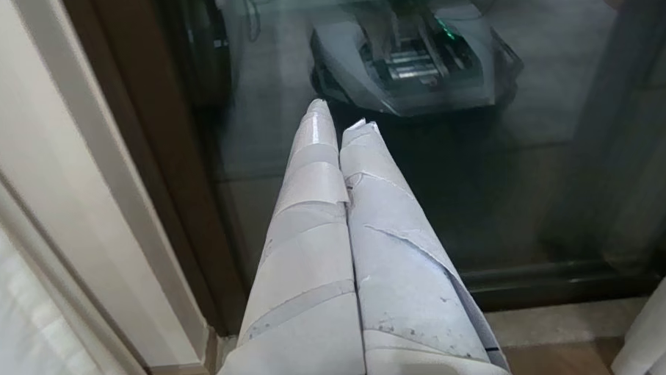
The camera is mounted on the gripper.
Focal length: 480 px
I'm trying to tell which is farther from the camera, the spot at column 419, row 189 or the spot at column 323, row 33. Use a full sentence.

Checking the spot at column 419, row 189 against the spot at column 323, row 33, the farther from the camera turns out to be the spot at column 419, row 189.

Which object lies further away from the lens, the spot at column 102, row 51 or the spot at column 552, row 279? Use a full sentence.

Depth comparison of the spot at column 102, row 51 and the spot at column 552, row 279: the farther is the spot at column 552, row 279.

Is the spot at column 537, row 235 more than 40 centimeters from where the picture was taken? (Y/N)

Y

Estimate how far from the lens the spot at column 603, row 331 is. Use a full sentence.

The spot at column 603, row 331 lies at roughly 102.3 centimeters from the camera.

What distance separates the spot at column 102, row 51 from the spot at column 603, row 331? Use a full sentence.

Measured in 3D, the distance from the spot at column 102, row 51 to the spot at column 603, row 331 is 106.1 centimeters.

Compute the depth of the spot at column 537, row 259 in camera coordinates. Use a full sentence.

Measured from the camera, the spot at column 537, row 259 is 105.5 centimeters away.

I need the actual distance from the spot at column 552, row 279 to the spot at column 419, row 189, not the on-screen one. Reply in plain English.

Straight-line distance, the spot at column 552, row 279 to the spot at column 419, row 189: 41.8 centimeters.

